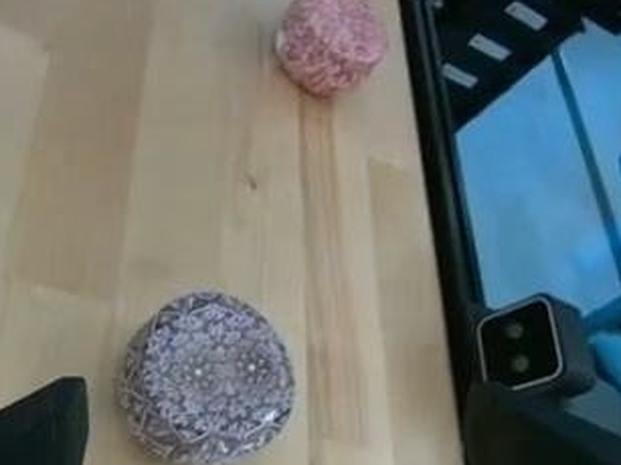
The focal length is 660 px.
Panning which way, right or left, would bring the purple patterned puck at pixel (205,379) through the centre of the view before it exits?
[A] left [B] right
A
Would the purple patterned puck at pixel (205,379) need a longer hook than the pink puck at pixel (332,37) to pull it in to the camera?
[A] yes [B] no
B
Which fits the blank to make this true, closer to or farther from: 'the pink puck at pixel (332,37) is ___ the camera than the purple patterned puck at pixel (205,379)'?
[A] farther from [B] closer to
A
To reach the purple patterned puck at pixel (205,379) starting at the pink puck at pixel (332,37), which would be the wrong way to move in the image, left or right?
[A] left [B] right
B
